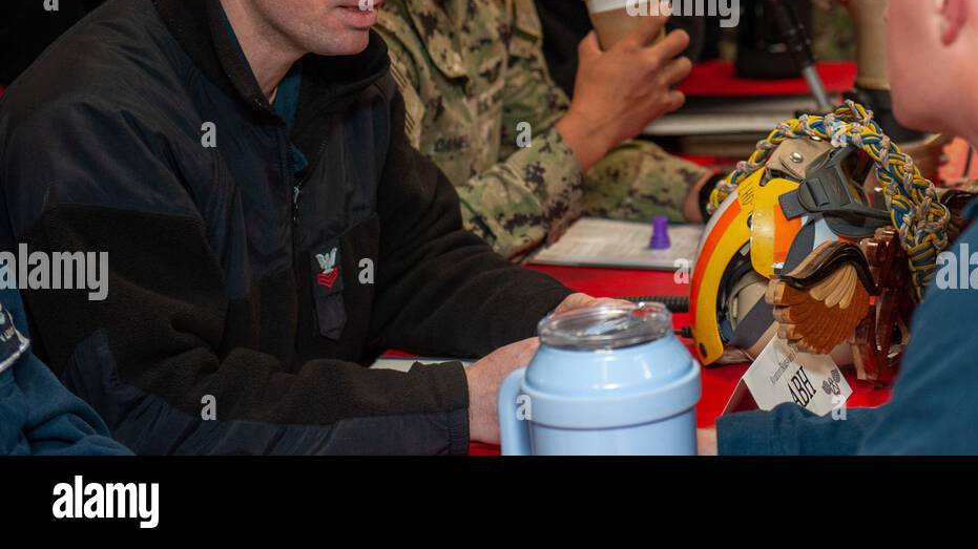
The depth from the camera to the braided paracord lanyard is 218 centimeters.
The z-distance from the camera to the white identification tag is 211 centimeters.
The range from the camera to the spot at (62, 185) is 204 centimeters.
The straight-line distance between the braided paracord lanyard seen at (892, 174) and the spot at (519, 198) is 65 centimeters.
